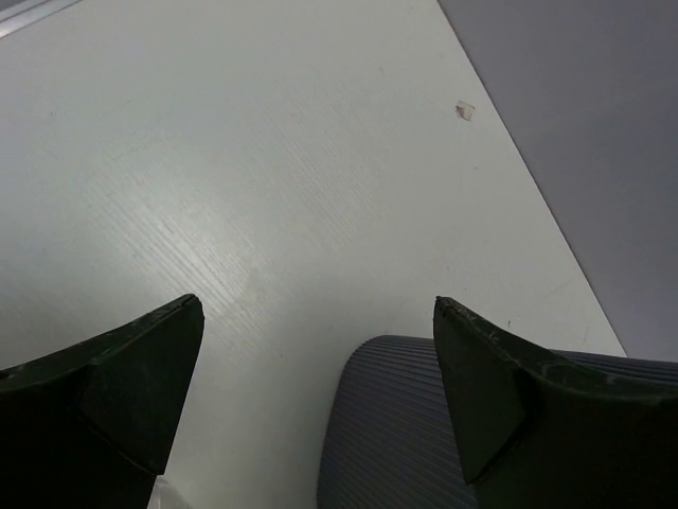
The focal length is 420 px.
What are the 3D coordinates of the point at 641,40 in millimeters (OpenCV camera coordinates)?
(288, -202, 382)

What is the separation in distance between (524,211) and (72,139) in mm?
504

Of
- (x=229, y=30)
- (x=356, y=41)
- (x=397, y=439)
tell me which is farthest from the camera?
(x=356, y=41)

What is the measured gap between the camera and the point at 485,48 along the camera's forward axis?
478 mm

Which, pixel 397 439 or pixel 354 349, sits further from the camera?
pixel 354 349

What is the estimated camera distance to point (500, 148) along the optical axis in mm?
523

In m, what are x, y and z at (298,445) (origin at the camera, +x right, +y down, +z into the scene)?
(-0.029, 0.166, 0.367)

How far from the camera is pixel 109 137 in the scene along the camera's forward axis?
0.302 metres

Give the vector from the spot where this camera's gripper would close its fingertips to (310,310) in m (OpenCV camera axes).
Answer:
(-0.013, 0.030, 0.230)

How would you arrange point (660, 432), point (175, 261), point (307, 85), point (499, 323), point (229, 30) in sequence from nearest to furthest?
point (660, 432), point (175, 261), point (229, 30), point (307, 85), point (499, 323)

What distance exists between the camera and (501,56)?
47.3 centimetres

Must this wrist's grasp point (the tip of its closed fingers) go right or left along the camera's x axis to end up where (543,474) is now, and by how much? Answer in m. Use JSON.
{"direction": "right", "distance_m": 0.043}

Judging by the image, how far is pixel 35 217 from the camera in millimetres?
277

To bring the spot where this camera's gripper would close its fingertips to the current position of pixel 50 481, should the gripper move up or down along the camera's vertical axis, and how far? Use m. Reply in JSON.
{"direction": "down", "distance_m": 0.023}

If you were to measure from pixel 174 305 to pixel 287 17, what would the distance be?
34.4 cm

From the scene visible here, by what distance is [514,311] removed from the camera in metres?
0.525

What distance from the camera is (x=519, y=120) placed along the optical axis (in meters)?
0.511

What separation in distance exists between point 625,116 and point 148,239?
0.482 meters

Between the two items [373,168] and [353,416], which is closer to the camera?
[353,416]

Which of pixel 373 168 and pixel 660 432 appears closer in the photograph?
pixel 660 432

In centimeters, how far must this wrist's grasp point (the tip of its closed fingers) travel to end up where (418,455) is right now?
18.0

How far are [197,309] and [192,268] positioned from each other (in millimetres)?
191

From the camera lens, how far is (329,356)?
0.388 m

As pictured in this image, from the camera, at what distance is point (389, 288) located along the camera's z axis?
426 mm

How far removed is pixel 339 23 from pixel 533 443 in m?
0.427

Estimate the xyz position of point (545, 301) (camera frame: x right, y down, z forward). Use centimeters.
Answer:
(28.9, 5.8, 55.8)

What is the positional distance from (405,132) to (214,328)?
0.281m
